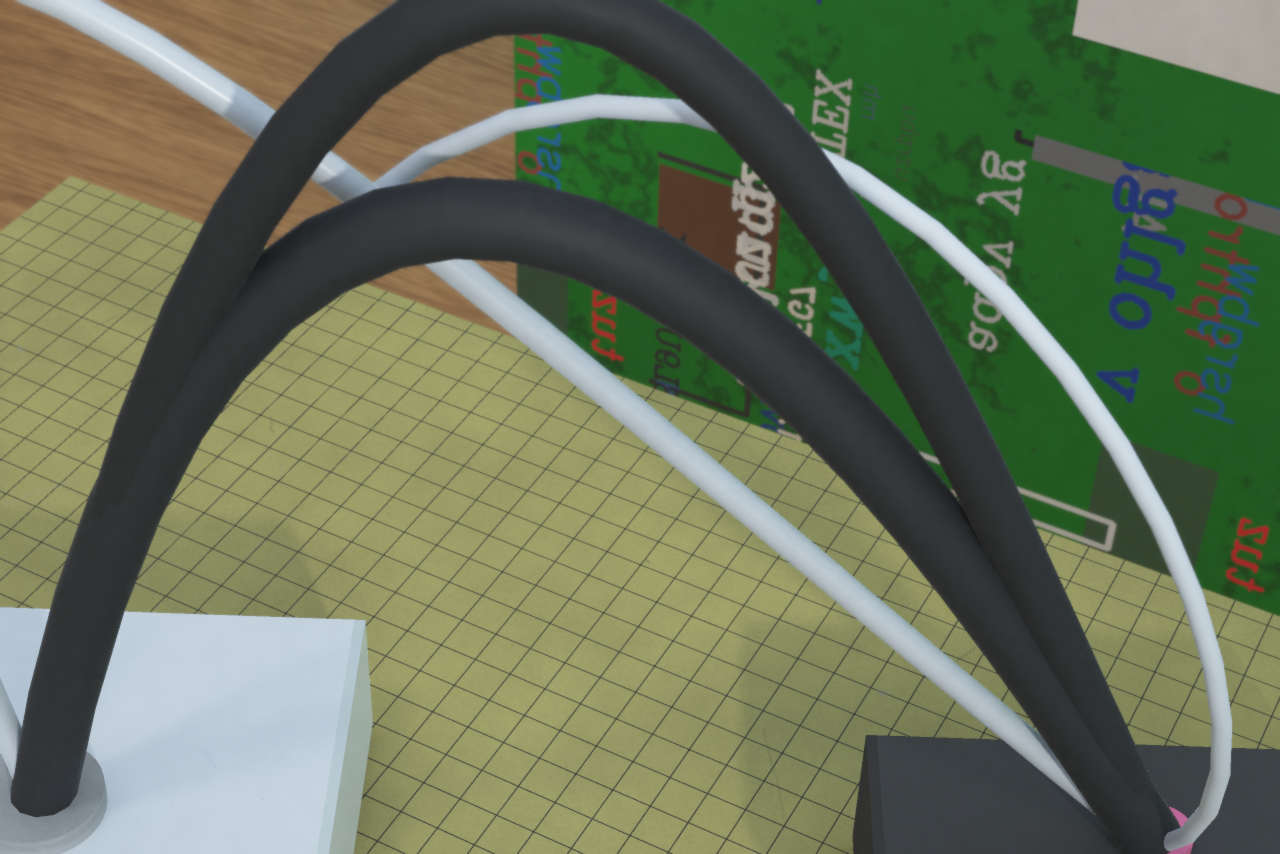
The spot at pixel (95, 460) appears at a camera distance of 58.4 centimetres.
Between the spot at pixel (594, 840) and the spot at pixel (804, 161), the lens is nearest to the spot at pixel (804, 161).
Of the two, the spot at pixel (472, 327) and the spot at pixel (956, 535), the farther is the spot at pixel (472, 327).
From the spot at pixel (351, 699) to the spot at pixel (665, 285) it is 16.4 centimetres.
